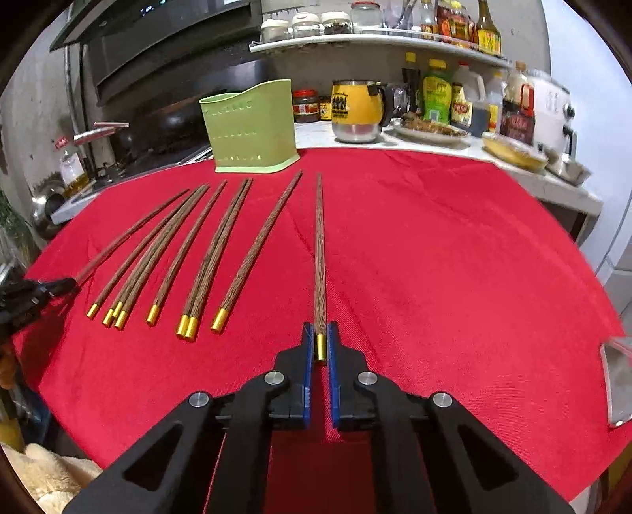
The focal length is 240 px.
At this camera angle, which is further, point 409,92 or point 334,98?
point 409,92

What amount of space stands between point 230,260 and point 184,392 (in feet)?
0.367

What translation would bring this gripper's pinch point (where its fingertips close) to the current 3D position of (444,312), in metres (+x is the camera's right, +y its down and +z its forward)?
(0.079, -0.010, 0.010)

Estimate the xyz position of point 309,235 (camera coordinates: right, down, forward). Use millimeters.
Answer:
(-8, -29, 207)

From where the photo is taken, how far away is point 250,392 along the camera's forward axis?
0.064 meters

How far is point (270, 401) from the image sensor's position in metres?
0.065

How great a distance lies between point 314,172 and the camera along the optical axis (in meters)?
0.315

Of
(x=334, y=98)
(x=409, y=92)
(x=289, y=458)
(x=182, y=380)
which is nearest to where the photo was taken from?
(x=289, y=458)

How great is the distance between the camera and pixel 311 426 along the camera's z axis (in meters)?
0.098

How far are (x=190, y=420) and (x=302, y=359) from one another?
0.044 m

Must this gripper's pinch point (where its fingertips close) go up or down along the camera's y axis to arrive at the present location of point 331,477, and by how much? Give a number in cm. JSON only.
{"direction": "down", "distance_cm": 5.6}

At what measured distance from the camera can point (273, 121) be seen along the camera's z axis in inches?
11.36

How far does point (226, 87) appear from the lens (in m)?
0.654

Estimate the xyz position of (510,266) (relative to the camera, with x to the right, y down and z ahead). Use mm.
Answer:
(163, -3, 160)

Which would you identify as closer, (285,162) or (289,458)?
(289,458)

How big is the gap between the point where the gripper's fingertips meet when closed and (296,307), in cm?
3.1

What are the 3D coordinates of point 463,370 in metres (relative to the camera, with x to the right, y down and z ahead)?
(0.080, 0.055, 0.109)

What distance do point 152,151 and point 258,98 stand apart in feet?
2.045

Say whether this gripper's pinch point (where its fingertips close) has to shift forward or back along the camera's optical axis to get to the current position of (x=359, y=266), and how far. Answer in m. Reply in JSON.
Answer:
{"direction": "forward", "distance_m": 0.046}

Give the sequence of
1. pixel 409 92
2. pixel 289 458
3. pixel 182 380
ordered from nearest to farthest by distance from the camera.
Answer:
pixel 289 458, pixel 182 380, pixel 409 92

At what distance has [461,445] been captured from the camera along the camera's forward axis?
41mm

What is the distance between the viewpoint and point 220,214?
25.3cm

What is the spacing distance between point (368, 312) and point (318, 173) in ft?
0.750

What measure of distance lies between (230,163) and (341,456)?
39.8 centimetres

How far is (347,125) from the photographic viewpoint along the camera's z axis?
405 millimetres

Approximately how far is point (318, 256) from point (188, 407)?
142 millimetres

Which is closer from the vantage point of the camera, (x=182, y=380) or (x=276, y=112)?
(x=182, y=380)
